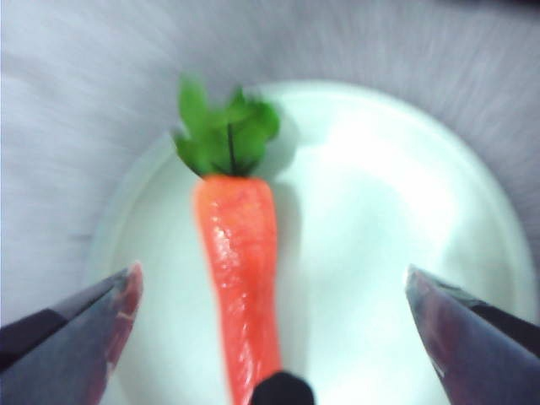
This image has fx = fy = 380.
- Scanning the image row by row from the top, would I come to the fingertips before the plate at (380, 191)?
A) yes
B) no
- B)
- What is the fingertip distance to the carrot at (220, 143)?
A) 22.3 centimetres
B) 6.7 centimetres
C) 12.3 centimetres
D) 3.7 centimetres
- B)
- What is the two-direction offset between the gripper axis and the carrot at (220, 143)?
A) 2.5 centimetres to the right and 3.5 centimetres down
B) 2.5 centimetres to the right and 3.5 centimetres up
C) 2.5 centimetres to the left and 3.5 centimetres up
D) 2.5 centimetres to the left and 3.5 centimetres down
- C)
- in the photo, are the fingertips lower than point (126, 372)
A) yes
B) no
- B)
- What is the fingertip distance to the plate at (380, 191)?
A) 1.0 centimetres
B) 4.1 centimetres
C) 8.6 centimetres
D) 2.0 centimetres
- C)
